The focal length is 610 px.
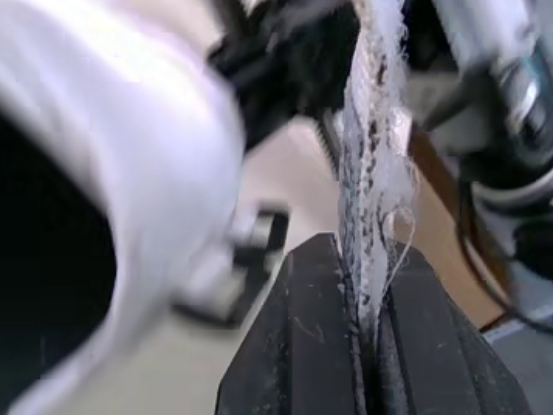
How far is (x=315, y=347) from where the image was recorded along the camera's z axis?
0.07m

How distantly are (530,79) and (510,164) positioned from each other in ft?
0.26

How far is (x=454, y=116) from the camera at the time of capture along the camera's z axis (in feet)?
0.93

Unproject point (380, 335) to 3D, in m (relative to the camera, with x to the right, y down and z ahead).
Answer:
(0.012, 0.015, 0.070)

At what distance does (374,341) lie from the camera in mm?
71

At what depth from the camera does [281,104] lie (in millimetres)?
235

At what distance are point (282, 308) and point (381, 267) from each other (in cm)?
1.3

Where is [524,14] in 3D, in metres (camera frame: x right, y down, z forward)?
(0.089, -0.069, 0.214)

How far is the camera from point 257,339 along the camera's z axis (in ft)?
0.23

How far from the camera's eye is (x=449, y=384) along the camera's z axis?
64mm

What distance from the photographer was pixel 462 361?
66mm

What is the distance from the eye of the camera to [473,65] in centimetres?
22.5

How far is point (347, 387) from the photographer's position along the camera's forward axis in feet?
0.21

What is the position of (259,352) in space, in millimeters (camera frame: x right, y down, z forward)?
(-2, 16, 69)
